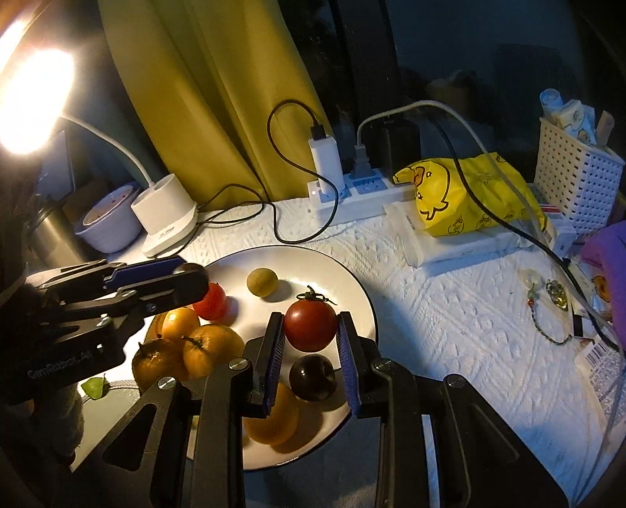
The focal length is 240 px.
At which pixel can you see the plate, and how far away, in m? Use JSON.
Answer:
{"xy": [364, 309], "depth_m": 0.143}

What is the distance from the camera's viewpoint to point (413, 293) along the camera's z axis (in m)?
0.172

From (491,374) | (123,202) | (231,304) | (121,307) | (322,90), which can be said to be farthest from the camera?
(123,202)

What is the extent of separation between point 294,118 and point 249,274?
0.582 feet

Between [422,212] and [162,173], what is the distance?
372mm

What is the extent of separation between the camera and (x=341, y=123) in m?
0.289

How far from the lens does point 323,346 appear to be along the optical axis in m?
0.112

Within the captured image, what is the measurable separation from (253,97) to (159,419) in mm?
291

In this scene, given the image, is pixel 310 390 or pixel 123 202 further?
pixel 123 202

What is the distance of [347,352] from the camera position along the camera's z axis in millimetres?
91

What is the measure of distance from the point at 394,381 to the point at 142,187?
1.384ft

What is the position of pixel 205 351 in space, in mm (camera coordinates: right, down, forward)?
(-61, 56, 122)

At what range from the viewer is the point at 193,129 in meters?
0.253

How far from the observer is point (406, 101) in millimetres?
257

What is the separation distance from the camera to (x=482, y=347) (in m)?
0.124

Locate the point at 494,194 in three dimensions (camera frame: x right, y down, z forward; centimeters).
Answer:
(15.0, -5.0, 14.9)

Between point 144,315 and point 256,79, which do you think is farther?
point 256,79

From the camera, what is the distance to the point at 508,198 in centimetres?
14.5

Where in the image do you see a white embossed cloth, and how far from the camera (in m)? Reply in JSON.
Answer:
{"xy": [450, 313], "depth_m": 0.151}

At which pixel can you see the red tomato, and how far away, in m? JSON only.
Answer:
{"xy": [311, 326], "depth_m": 0.107}
